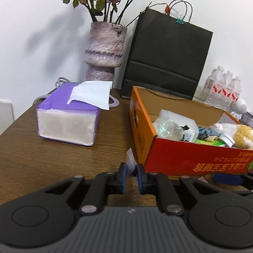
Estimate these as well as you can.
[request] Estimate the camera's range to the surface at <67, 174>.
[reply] approximately 18.3 cm
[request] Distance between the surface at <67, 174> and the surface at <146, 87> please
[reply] approximately 38.7 cm
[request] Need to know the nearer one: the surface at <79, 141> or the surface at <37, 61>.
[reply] the surface at <79, 141>
